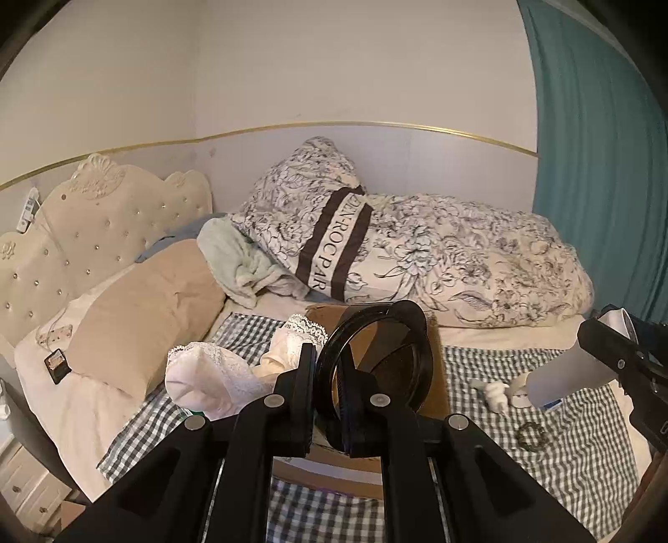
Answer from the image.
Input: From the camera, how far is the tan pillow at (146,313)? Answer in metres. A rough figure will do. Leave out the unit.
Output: 0.48
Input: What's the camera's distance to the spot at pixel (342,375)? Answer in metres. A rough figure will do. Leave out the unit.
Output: 0.09
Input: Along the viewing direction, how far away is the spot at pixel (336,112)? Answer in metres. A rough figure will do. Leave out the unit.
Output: 1.13
